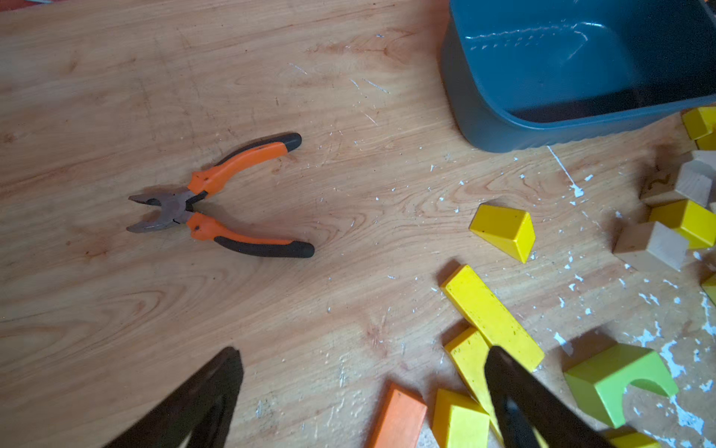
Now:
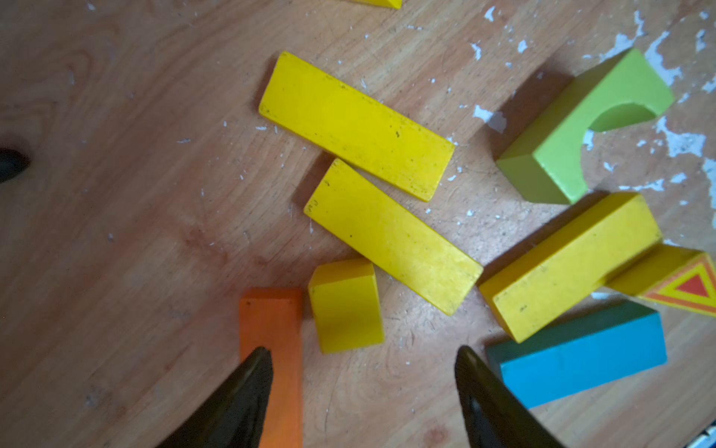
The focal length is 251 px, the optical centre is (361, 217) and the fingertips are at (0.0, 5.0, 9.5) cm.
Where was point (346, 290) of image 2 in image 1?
[472, 417]
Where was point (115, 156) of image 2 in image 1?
[353, 268]
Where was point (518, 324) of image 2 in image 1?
out of view
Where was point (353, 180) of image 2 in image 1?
[483, 347]
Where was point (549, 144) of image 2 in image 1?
[604, 383]
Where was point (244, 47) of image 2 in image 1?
[440, 247]
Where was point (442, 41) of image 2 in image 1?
[543, 289]
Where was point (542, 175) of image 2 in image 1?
[597, 400]
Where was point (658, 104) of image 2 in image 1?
[669, 389]
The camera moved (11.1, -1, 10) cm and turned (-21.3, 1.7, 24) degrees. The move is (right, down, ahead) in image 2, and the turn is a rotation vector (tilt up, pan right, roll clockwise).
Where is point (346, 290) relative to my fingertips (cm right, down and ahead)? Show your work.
In image 1: (472, 417)
Lens distortion: small
Without the rotation = (472, 417) rotated by (21.3, -1.7, -24) degrees = (489, 249)
Parallax in x = 489 - 346 = 143 px
Pixels from centre = 489 - 361 = 128 px
Depth = (focal length × move right - pixels from centre × move ahead) / parallax = (251 × 11.1 - 128 × 10) / 143 = (2786.1 - 1280) / 143 = 1506.1 / 143 = 10.5 cm
Right of the camera ≈ -0.6 cm
Down from the camera ≈ 2.9 cm
From the fingertips = (right, down, depth) - fingertips = (-0.6, 2.9, 10.5) - (0.0, 5.0, 9.5) = (-0.6, -2.1, 1.0) cm
If I closed now, would that point be between the fingertips? no
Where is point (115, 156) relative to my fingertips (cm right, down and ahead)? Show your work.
In image 1: (353, 268)
Lens distortion: small
Without the rotation = (353, 268) rotated by (21.3, -1.7, -24) degrees = (348, 177)
Parallax in x = 348 - 115 = 233 px
Pixels from centre = 348 - 361 = -13 px
Depth = (focal length × move right - pixels from centre × move ahead) / parallax = (251 × 11.1 - (-13) × 10) / 233 = (2786.1 - (-130)) / 233 = 2916.1 / 233 = 12.5 cm
Right of the camera ≈ -12.3 cm
Down from the camera ≈ -2.8 cm
From the fingertips = (right, down, depth) - fingertips = (-12.3, -2.8, 12.5) - (0.0, 5.0, 9.5) = (-12.3, -7.8, 3.0) cm
If I closed now, would that point be between the fingertips? no
